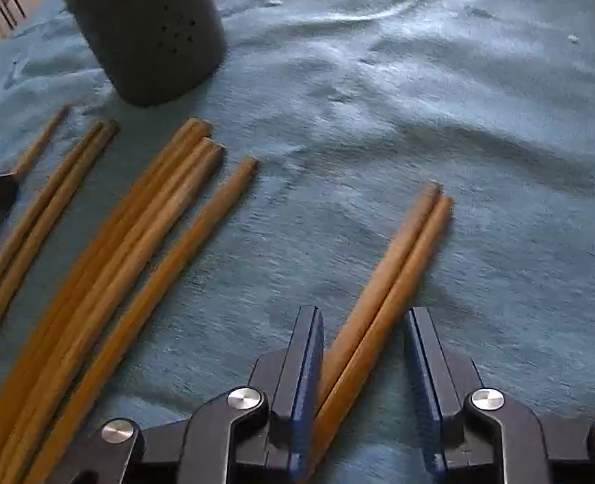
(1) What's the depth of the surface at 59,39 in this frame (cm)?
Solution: 32.1
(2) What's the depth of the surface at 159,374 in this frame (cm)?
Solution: 14.0
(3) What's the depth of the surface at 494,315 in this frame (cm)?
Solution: 12.3
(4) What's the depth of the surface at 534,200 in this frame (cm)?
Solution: 13.9
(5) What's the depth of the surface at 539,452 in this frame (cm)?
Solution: 5.8
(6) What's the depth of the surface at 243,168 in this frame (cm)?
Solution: 17.4
